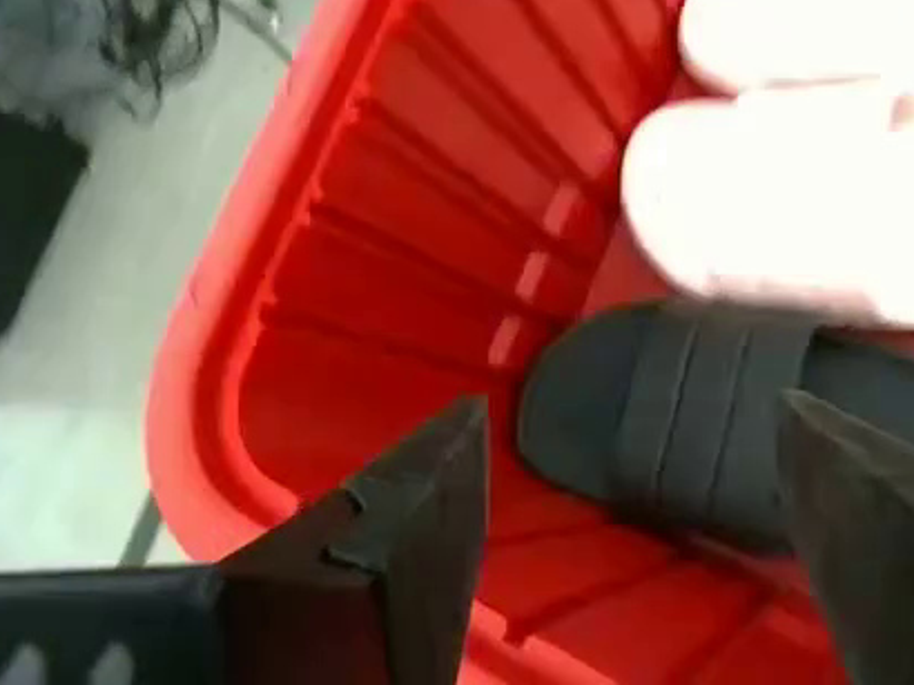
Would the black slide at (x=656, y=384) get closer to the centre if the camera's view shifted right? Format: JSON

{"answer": "yes"}

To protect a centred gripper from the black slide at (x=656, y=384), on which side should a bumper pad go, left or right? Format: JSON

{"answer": "right"}

